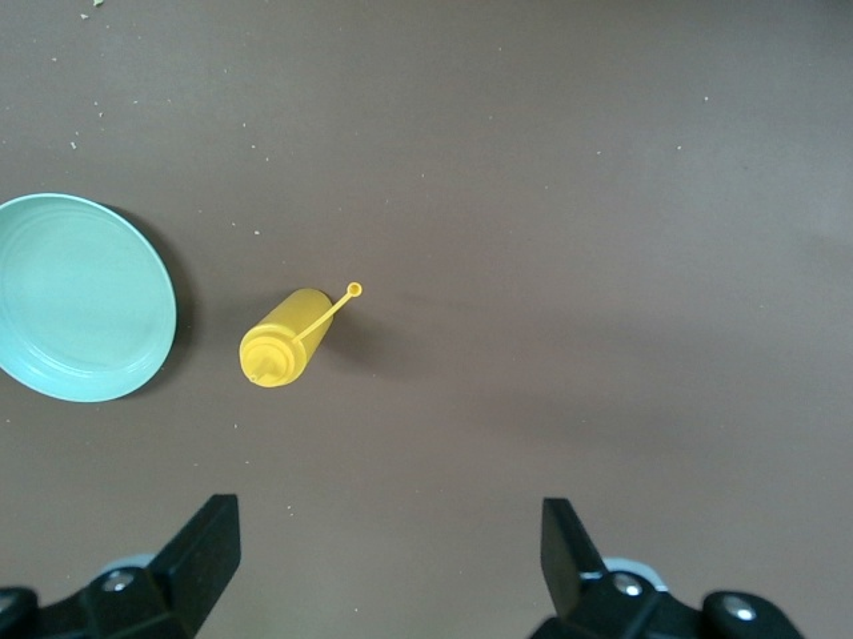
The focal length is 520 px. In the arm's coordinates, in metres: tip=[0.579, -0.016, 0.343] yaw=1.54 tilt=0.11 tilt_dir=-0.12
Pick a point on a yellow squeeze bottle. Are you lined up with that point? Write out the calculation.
Yellow squeeze bottle: pixel (281, 340)
Where the gripper would land: (418, 304)
Offset right in the image: about -0.092 m
Offset up in the image: about 0.003 m
Image right, in the arm's axes = (cos(yaw), sin(yaw)) = (cos(1.54), sin(1.54)) = (0.031, 1.000)
Image up, in the arm's axes = (-sin(yaw), cos(yaw)) = (-1.000, 0.031)
Move = offset right * image right + offset up * image up = -0.092 * (0.031, 1.000) + 0.003 * (-1.000, 0.031) = (-0.006, -0.092) m
Target = tip + move = (0.579, -0.016) + (-0.006, -0.092) = (0.573, -0.108) m
Distance to move = sqrt((-0.006)^2 + (-0.092)^2) = 0.092 m
Lined up (within 0.02 m)? 0.092 >= 0.02, so no
